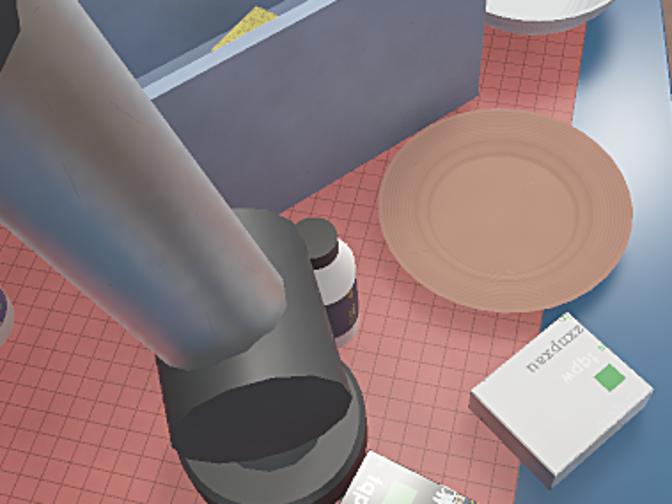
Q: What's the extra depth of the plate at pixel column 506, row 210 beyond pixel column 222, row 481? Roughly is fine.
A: 5 in
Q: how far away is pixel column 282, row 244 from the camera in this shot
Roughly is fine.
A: 18 in
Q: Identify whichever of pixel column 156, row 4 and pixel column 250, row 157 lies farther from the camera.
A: pixel column 156, row 4
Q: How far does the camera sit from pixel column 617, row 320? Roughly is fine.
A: 25 in
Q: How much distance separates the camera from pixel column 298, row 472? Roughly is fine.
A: 21 in
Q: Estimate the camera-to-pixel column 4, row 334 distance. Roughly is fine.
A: 25 in
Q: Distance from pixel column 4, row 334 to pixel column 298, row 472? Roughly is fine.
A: 10 in
